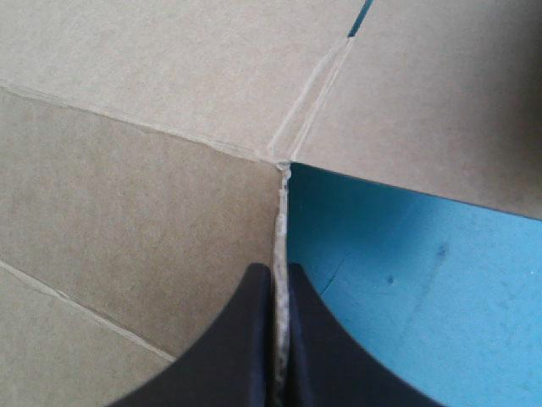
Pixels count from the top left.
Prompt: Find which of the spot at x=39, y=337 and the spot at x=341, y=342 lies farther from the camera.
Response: spot at x=39, y=337

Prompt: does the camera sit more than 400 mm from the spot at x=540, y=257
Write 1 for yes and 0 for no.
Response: 0

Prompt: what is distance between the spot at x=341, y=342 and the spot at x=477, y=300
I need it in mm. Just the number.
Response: 207

